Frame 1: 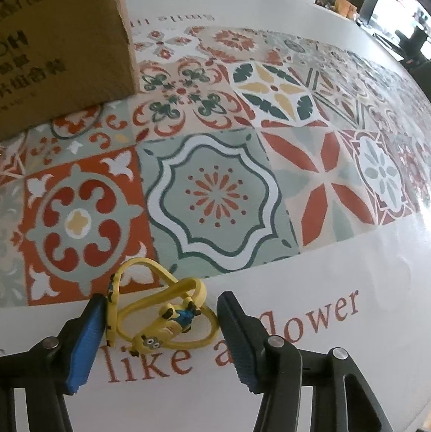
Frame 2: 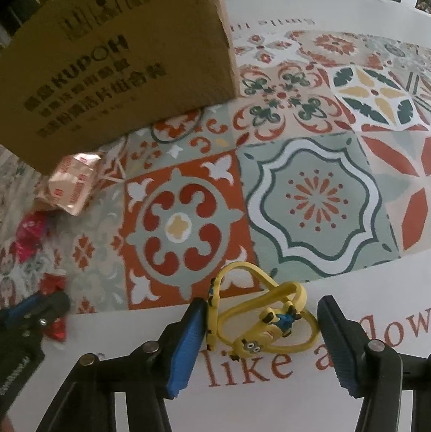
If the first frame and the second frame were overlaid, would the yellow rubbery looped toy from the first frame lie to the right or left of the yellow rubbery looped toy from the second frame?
left
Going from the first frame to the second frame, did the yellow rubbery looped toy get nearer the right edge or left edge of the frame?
right edge
